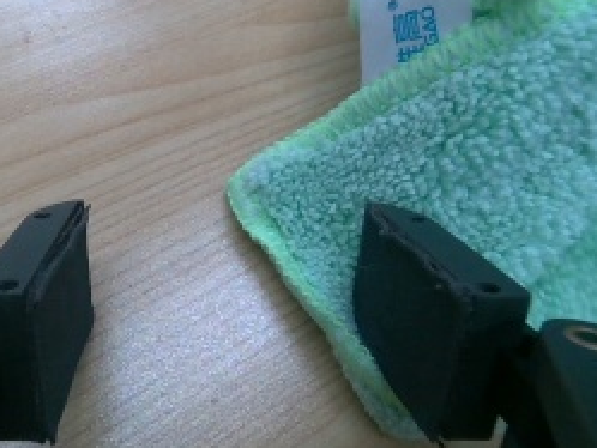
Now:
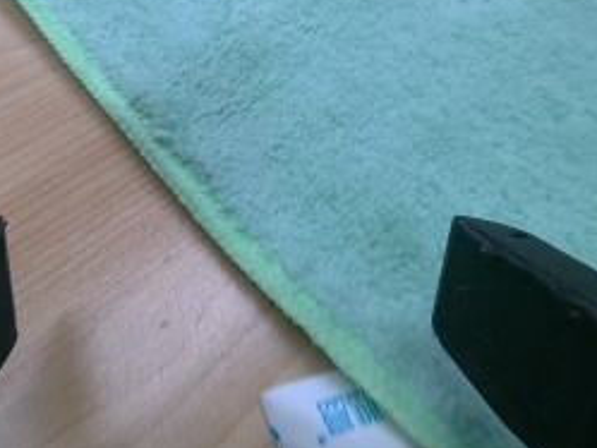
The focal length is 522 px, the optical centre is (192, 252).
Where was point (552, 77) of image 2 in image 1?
out of view
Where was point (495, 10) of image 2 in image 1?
out of view
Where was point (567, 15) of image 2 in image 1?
out of view
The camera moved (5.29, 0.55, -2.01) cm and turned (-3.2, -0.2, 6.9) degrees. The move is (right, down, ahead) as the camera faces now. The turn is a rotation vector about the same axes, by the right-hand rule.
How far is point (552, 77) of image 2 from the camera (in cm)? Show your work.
In image 1: out of view, so can't triangulate
Depth ≈ 14.5 cm
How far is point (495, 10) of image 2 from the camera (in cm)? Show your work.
In image 1: out of view, so can't triangulate
Depth ≈ 15.6 cm
